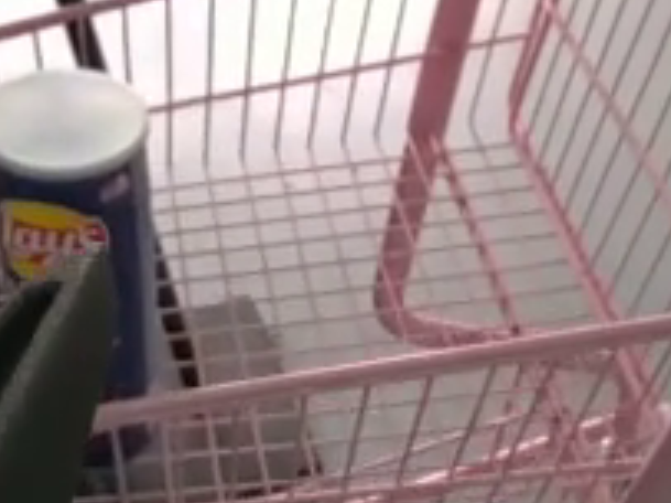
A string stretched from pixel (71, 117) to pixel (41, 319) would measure 14.4 in.
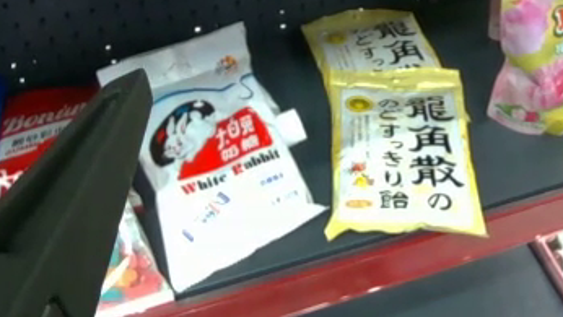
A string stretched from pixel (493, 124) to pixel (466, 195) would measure 4.6 in.
